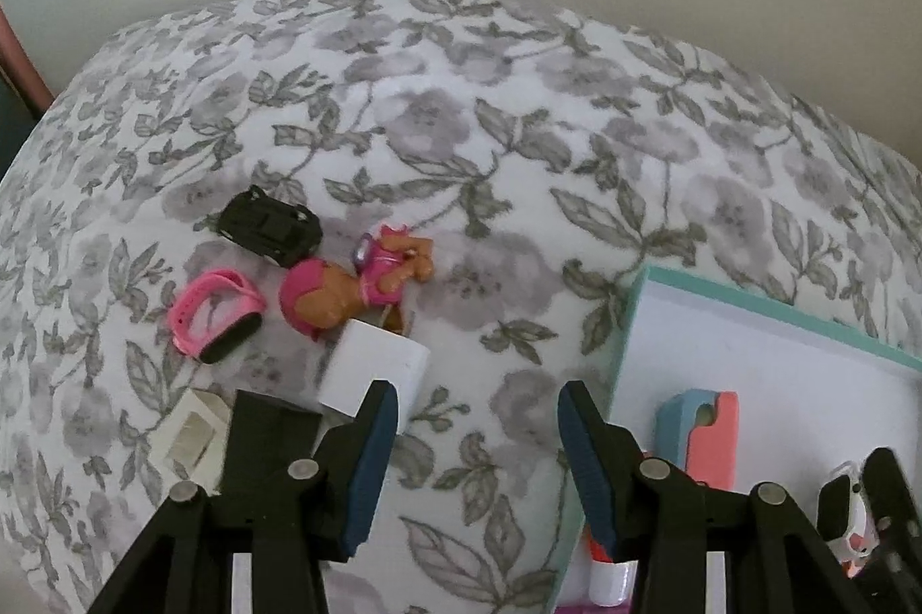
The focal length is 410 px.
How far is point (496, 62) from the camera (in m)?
0.292
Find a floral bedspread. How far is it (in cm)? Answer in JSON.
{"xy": [560, 152], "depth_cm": 25.1}
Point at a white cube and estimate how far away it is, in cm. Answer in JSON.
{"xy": [369, 353], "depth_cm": 17.9}
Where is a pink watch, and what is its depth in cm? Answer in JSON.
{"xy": [224, 335], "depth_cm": 19.4}
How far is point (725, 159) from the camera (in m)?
0.253
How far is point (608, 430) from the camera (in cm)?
9.1
